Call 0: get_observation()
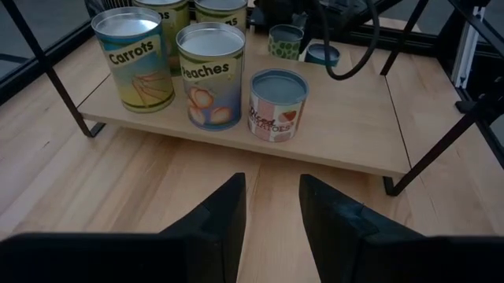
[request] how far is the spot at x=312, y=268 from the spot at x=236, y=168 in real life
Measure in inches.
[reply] ~5.6 inches
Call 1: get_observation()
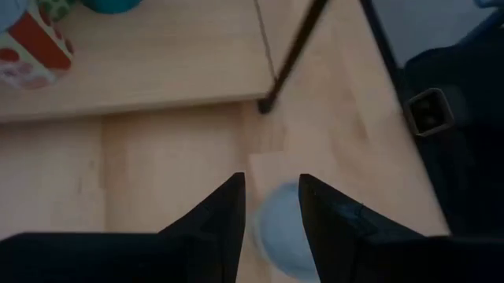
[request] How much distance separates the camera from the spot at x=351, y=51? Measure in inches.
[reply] ~13.0 inches
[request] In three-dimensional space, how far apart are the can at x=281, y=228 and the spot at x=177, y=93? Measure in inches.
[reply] ~6.2 inches
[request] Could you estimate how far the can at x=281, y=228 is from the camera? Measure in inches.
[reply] ~9.6 inches
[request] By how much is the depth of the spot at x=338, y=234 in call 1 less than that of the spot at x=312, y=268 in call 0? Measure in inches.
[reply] 7.1 inches
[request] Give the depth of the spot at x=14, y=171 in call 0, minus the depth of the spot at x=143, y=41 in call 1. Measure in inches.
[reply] 2.2 inches
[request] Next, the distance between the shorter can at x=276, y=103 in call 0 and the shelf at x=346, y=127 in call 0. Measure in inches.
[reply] ~4.9 inches
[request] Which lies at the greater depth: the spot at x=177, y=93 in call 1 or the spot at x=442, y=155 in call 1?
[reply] The spot at x=442, y=155 in call 1
